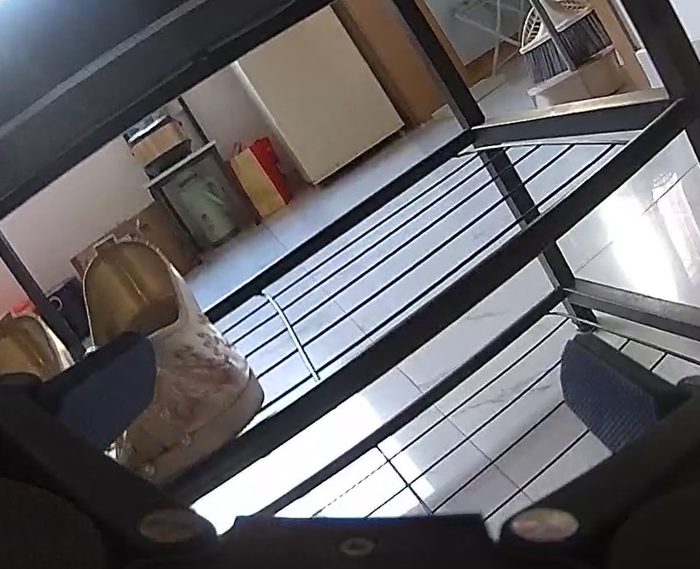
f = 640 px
Now find how far pixel (46, 261) is from pixel (243, 425). Give it in mm. Just the number.
2719

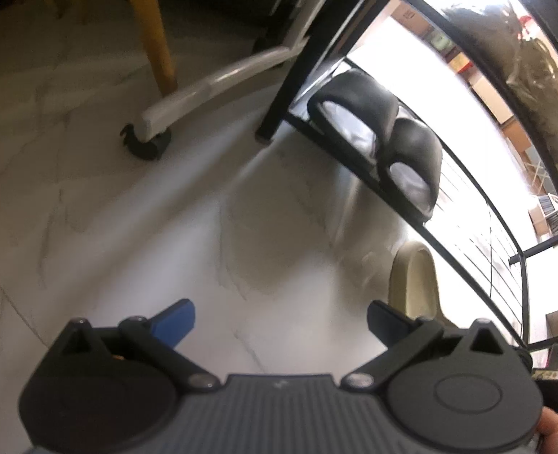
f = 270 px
Now find how far pixel (326, 100) is from pixel (189, 169). Give it in mm. Just the number.
175

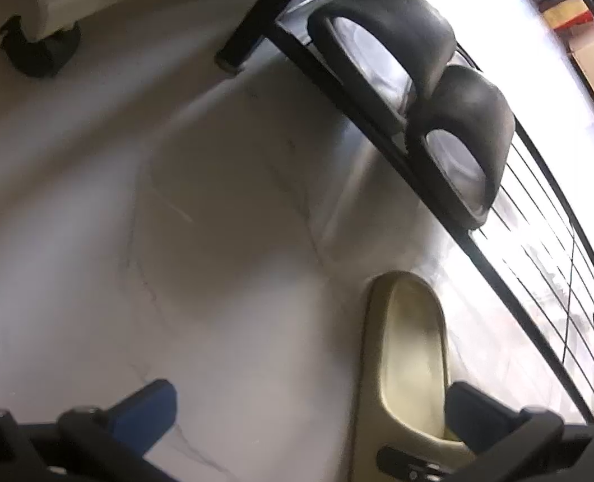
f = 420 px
Now find how far pixel (463, 277) is from pixel (530, 295). Give it in mm. Just the number.
170

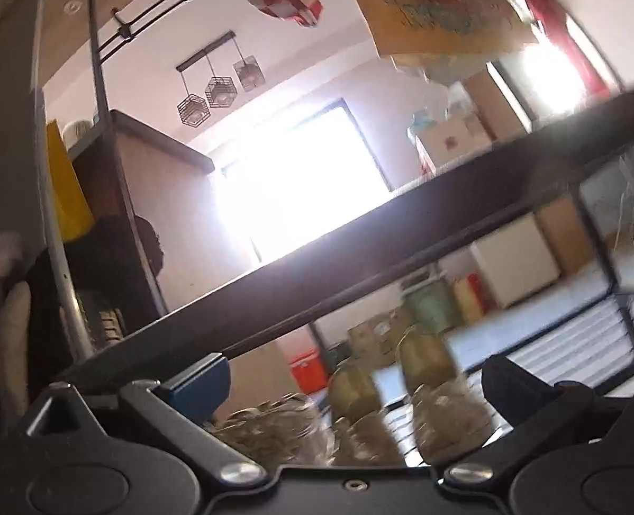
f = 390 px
Now find how far pixel (382, 258) is from pixel (508, 276). Give it in mm. Just the number.
2358

